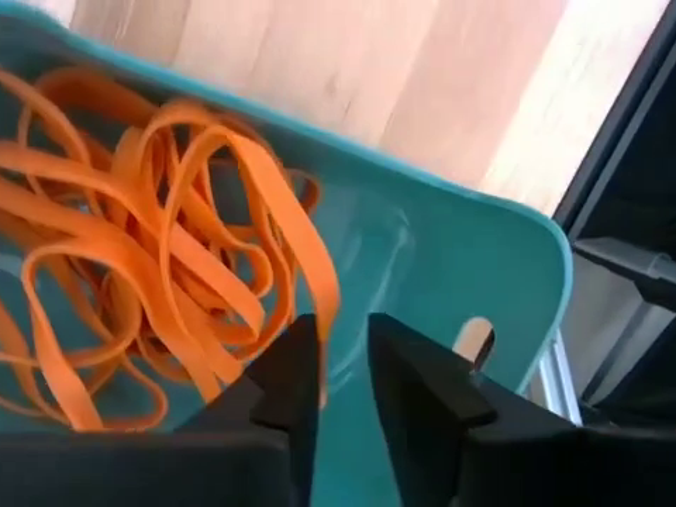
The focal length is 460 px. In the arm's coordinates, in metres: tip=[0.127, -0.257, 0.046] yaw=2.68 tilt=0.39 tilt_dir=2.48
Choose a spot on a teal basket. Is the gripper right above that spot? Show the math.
Teal basket: at (449, 255)
Going straight down, the gripper lands at: (303, 294)
Offset right in the image ≈ 0.051 m
Offset up in the image ≈ 0.002 m
Image right, in the arm's axes = (cos(yaw), sin(yaw)) = (cos(2.68), sin(2.68)) = (-0.895, 0.445)
Image up, in the arm's axes = (-sin(yaw), cos(yaw)) = (-0.445, -0.895)
Move = offset right × image right + offset up × image up = 0.051 × (-0.895, 0.445) + 0.002 × (-0.445, -0.895) = (-0.047, 0.021) m
Goal = tip + move = (0.127, -0.257) + (-0.047, 0.021) = (0.080, -0.236) m
Length of the move = √((-0.047)² + 0.021²) = 0.051 m
Lined up (within 0.02 m)? 0.051 ≥ 0.02, so no
